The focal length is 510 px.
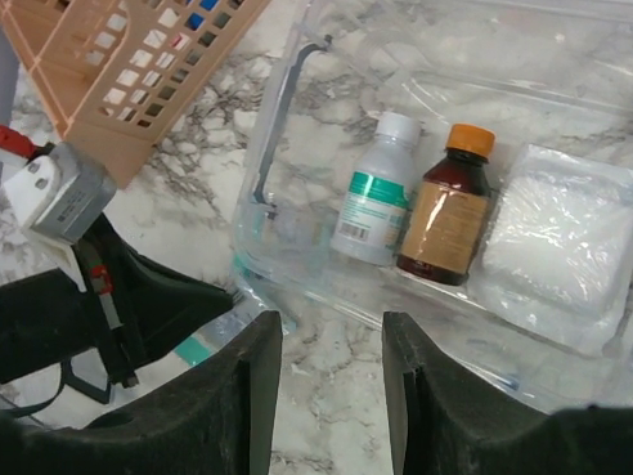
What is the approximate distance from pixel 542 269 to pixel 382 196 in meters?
0.110

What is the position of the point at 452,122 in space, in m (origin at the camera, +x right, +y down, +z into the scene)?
(0.095, -0.080, 0.352)

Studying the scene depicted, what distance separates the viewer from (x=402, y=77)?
0.375m

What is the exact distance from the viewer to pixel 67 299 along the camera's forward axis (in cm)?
31.0

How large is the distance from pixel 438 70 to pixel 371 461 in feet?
0.951

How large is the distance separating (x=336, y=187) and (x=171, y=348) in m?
0.172

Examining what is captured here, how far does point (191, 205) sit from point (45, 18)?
24.2cm

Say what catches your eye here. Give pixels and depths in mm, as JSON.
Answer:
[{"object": "white gauze pack", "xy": [559, 242], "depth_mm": 293}, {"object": "kit", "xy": [327, 101], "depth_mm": 409}, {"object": "orange cap", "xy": [470, 139], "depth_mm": 308}, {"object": "white bottle", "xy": [376, 191], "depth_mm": 329}]

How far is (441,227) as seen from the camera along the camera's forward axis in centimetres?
30.5

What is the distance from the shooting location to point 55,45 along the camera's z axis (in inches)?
18.27

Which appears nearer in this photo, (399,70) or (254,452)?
(254,452)

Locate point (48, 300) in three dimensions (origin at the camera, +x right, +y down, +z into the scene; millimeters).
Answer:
(-158, 38, 309)

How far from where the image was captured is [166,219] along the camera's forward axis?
49.8cm

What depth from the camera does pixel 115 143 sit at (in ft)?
1.571

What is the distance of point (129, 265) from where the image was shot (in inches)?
12.65

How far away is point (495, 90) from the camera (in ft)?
1.105

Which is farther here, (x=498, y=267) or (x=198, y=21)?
(x=198, y=21)

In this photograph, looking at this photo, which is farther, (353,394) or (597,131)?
(353,394)
